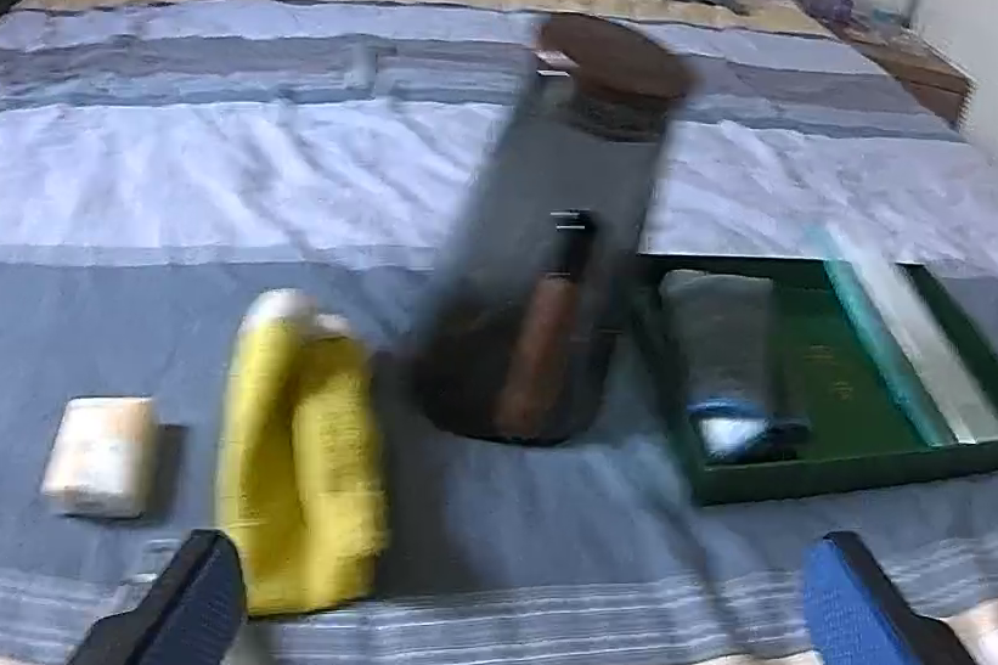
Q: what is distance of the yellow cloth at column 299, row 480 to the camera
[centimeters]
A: 37.9 centimeters.
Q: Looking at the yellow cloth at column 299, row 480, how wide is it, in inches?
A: 3.4 inches.
